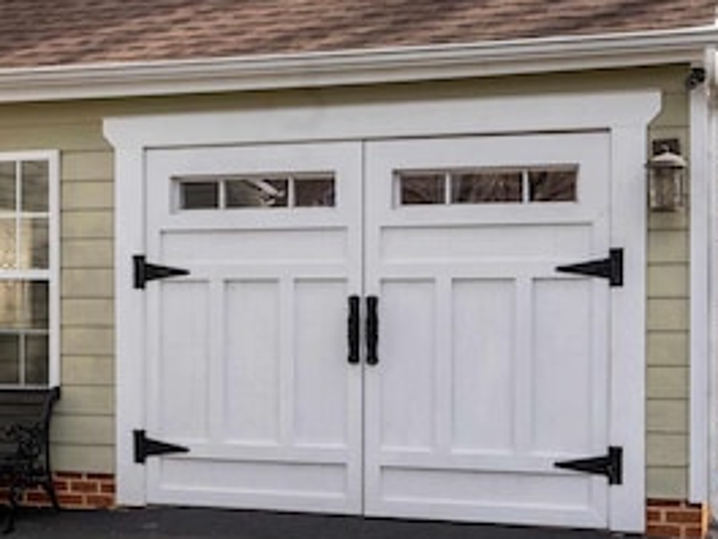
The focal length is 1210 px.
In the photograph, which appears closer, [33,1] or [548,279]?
[548,279]

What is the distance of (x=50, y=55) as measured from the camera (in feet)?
24.0

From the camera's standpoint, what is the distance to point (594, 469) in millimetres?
6160

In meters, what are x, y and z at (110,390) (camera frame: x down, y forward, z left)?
(0.69, 7.17, 1.43)

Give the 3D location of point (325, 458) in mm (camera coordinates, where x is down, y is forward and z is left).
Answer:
(1025, 6741, 179)

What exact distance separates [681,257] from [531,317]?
0.84m

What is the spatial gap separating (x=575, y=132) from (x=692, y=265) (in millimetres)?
903

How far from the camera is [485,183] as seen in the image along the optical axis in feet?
21.1

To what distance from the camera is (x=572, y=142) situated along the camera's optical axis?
6.18 m

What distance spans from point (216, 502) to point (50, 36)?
3046mm

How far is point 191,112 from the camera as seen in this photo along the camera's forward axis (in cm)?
696

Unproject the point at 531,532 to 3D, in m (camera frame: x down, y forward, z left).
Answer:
(1.33, 6.26, -0.89)

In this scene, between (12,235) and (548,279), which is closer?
(548,279)

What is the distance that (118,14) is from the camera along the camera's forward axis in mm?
7757

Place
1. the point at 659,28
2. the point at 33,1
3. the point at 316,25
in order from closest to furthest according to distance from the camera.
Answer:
the point at 659,28, the point at 316,25, the point at 33,1

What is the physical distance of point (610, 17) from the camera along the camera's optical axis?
20.0 ft

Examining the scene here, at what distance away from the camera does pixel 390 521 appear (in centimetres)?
659

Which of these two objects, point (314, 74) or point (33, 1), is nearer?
point (314, 74)

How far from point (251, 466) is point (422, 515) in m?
1.04

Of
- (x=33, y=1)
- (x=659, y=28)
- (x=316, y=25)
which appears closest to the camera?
(x=659, y=28)

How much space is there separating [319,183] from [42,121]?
1793 mm

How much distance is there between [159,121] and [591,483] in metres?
3.15

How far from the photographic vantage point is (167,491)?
23.4 feet
